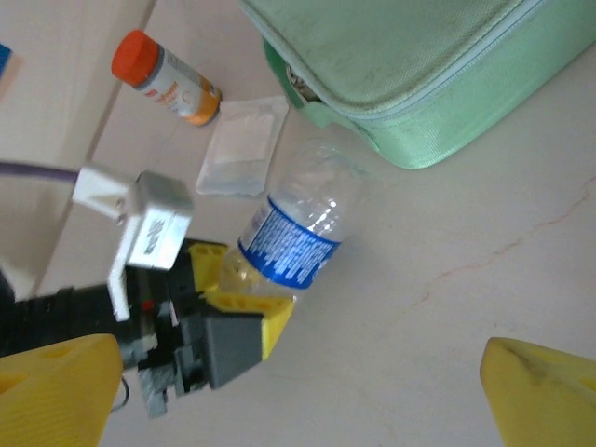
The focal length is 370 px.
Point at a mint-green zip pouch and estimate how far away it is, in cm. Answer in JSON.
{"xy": [419, 74], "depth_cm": 18.9}
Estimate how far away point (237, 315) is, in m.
0.206
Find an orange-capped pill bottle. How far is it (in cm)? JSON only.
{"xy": [143, 64], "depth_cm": 34.8}
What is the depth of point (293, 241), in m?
0.220
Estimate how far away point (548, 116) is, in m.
0.233
